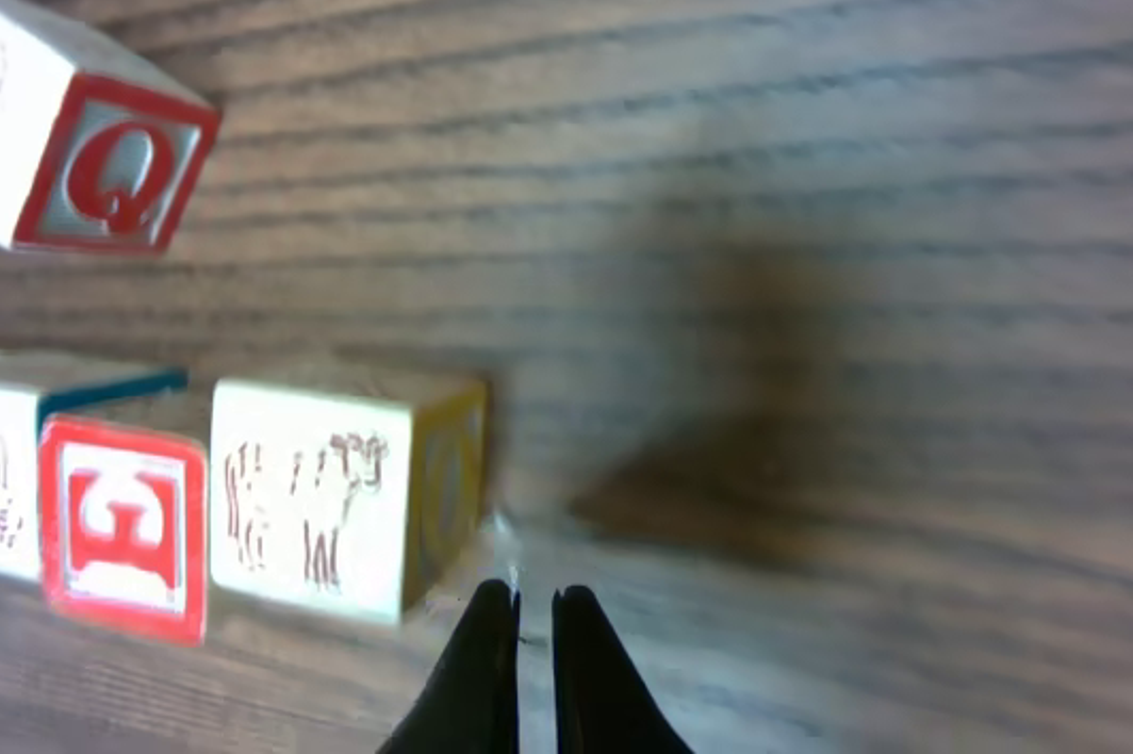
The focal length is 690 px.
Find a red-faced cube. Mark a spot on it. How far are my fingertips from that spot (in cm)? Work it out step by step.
Where the fingertips would meet: at (554, 621), depth ≈ 9.5 cm
Red-faced cube: at (124, 456), depth ≈ 9.9 cm
Ahead = object depth - fingertip depth = 9.9 - 9.5 = 0.4 cm
Right of the fingertips ≈ -6.2 cm
Down from the fingertips ≈ -2.2 cm
Distance = √(ahead² + right² + down²) = √(0.4² + (-6.2)² + (-2.2)²) = 6.6 cm
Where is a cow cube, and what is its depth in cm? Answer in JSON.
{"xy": [47, 135], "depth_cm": 9.6}
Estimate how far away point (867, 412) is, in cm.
10.2
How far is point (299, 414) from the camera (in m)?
0.091
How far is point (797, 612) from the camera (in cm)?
10.8
